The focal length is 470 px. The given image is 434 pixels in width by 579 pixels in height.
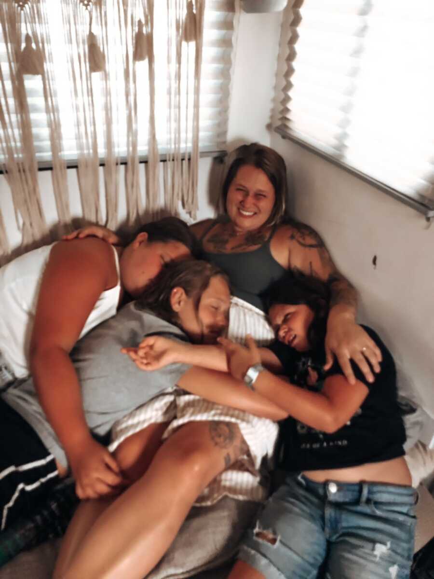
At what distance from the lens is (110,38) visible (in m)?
1.34

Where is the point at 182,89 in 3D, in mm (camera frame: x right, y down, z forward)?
(-111, -639, 1509)

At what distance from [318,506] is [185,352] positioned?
487 millimetres

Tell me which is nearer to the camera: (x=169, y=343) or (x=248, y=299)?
(x=169, y=343)

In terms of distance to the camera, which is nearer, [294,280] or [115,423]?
[115,423]

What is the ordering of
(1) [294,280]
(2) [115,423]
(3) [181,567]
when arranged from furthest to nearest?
(1) [294,280] > (2) [115,423] > (3) [181,567]

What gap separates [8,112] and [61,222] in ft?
1.20

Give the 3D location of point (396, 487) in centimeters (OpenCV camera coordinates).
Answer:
(43, 47, 113)

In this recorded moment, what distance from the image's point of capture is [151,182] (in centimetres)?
161

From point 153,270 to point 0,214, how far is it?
1.63ft

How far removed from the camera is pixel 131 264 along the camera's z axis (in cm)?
142

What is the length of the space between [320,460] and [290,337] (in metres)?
0.33

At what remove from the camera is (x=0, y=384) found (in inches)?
51.9

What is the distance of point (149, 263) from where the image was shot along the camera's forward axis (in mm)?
1411

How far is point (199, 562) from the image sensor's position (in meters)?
1.03

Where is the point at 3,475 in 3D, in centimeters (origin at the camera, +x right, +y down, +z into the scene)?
(-48, 42, 107)

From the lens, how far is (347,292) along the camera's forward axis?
4.62 ft

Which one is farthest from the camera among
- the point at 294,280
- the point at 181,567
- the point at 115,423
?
the point at 294,280

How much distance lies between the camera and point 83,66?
4.42 ft

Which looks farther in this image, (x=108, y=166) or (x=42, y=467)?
(x=108, y=166)

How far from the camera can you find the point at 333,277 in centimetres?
151

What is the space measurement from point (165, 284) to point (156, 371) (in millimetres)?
254

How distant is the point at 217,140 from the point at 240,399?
3.19 feet
